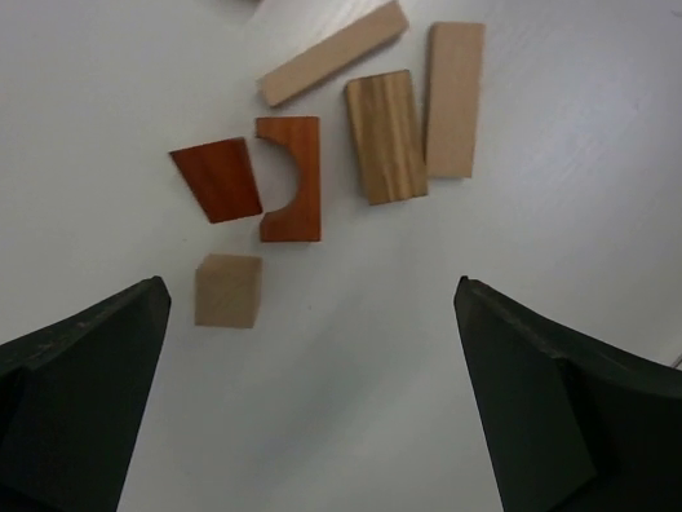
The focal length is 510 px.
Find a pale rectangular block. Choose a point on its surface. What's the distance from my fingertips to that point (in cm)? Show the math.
Where the fingertips would meet: at (308, 291), depth ≈ 14.9 cm
Pale rectangular block: at (385, 23), depth ≈ 23.8 cm
Forward = object depth - fingertip depth = 23.8 - 14.9 = 8.9 cm
Right of the fingertips ≈ 3.2 cm
Down from the fingertips ≈ -11.5 cm
Distance = sqrt(forward^2 + right^2 + down^2) = sqrt(8.9^2 + 3.2^2 + (-11.5)^2) = 14.9 cm
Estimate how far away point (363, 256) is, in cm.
27.8
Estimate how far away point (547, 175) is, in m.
0.271
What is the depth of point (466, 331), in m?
0.138
